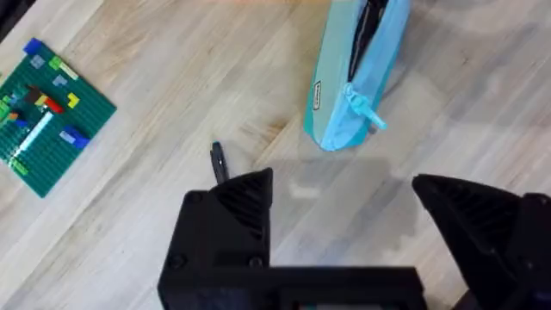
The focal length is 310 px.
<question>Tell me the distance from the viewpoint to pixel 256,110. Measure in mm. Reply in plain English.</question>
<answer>That's 411 mm.</answer>
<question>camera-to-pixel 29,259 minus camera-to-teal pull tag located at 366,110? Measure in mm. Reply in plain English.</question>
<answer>114 mm, approximately.</answer>
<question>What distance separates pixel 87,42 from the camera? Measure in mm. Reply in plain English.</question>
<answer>I'd say 450 mm.</answer>
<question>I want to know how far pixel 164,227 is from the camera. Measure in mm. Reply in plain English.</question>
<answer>410 mm.</answer>
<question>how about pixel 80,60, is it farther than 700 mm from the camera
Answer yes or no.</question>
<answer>No.</answer>
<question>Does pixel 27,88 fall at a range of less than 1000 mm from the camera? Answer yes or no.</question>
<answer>Yes.</answer>
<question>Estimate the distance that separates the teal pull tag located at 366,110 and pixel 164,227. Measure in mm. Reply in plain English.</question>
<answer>Close to 290 mm.</answer>
